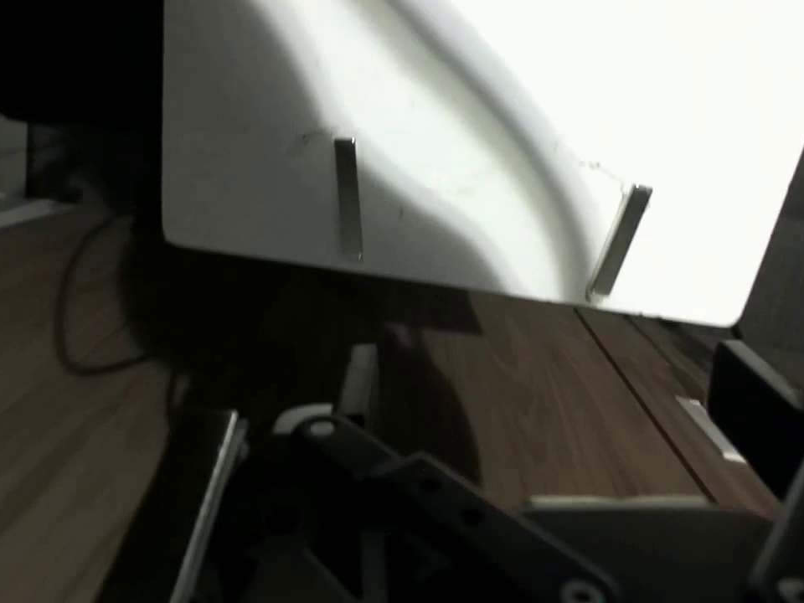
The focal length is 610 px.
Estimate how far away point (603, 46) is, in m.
0.277
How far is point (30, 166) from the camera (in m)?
1.116
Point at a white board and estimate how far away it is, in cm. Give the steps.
Position in the image: (517, 105)
Edge pixels: (163, 162), (796, 162)
Size in pixels = 796 - 163 = 633 px
True size ≈ 30.0 cm
Distance from the camera = focal length · true size / size in pixels = 610 · 30.0 / 633 = 28.9 cm
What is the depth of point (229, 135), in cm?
30.2
